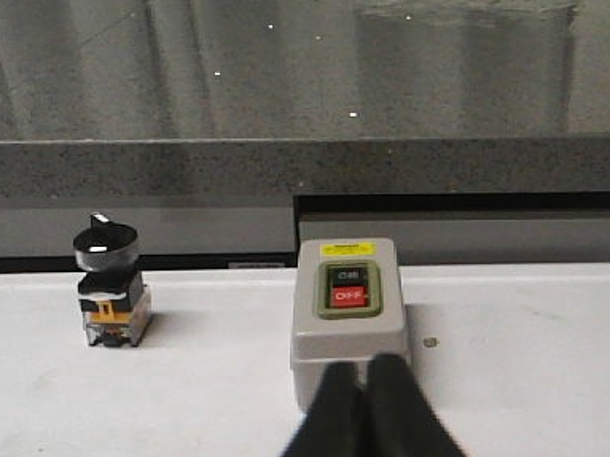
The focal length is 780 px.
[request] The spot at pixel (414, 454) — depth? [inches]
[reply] Around 3.3 inches.
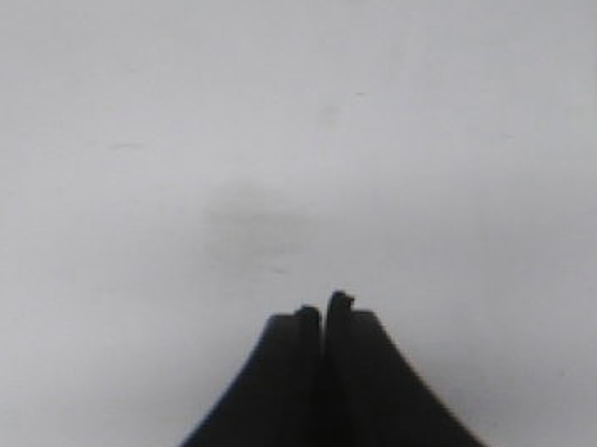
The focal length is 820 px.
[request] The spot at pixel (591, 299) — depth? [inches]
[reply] Around 13.1 inches.
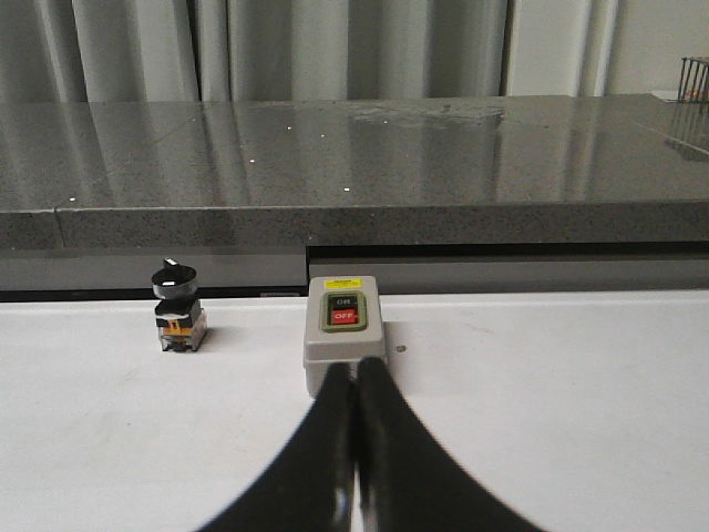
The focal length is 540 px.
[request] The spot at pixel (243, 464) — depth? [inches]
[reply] Around 13.5 inches.
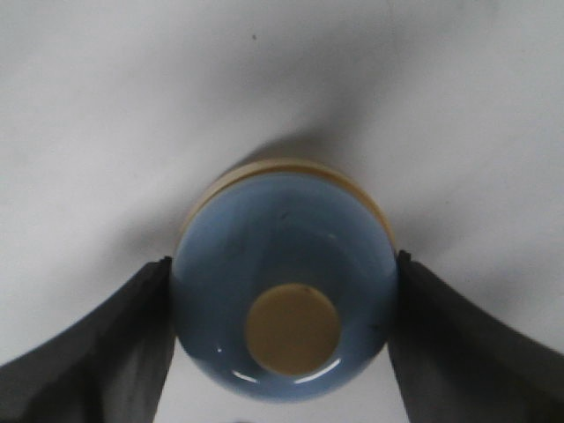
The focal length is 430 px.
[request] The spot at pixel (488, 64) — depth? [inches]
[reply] Around 5.5 inches.
